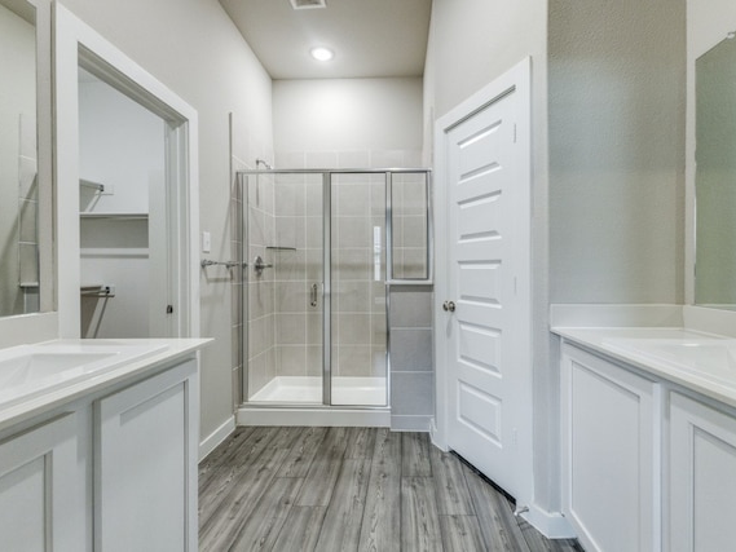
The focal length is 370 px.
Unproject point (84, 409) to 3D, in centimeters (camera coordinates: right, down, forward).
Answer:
(-62, 29, 85)

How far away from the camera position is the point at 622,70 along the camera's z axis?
153 centimetres

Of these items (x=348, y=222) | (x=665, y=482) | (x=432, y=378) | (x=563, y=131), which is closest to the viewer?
(x=665, y=482)

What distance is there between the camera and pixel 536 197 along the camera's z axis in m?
1.60

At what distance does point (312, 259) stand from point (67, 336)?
6.40 ft

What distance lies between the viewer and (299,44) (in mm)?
3028

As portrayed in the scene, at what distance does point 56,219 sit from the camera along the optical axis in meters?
1.34

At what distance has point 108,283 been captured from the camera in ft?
9.36

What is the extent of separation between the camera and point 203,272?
2.32 m

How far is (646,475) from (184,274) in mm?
2193

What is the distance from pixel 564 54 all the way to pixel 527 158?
1.42 ft

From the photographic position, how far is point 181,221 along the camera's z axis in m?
2.13

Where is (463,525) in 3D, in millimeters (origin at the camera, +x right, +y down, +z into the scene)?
(426, 1104, 1631)

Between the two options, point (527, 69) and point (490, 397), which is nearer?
point (527, 69)

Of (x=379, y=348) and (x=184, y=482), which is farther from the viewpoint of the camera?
(x=379, y=348)

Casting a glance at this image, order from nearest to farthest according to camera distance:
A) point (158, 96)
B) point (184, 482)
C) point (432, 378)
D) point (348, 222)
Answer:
point (184, 482) < point (158, 96) < point (432, 378) < point (348, 222)

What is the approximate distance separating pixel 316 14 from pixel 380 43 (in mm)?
568

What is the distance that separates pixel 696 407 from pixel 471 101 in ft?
5.62

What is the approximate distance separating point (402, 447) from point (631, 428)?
1554mm

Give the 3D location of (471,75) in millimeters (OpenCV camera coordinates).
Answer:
(569, -1096, 2016)

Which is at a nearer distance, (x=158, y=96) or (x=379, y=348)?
(x=158, y=96)

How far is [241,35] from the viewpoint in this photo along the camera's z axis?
9.49ft

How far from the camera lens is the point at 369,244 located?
10.6 feet
